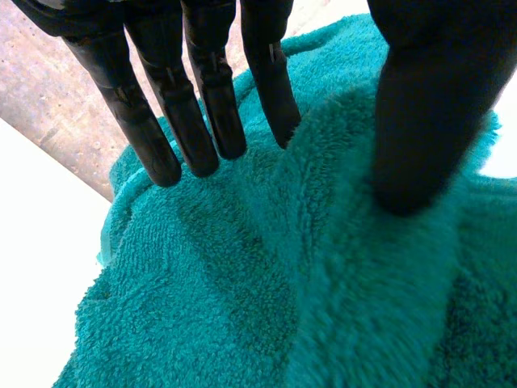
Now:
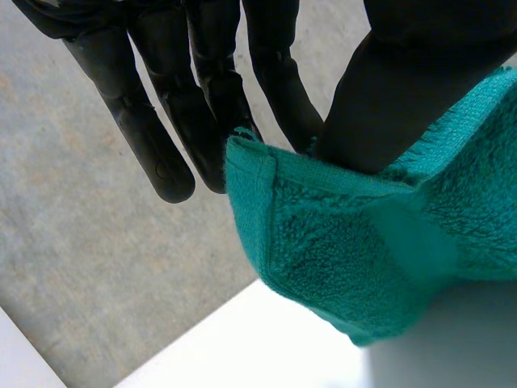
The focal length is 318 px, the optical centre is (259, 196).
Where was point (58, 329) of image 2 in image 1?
[48, 114]
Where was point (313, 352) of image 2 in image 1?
out of view
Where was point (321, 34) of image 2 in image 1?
out of view
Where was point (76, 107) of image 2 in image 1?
out of view
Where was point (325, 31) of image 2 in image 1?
out of view
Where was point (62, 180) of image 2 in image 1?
out of view
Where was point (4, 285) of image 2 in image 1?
out of view
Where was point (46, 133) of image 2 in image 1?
out of view
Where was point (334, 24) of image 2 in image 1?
out of view
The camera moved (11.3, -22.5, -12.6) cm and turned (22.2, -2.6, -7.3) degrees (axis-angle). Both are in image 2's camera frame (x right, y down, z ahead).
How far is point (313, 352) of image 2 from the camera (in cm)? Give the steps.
In image 1: out of view, so can't triangulate
Depth: about 36.9 cm
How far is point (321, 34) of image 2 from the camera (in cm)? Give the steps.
In image 1: out of view, so can't triangulate
Depth: about 73.6 cm
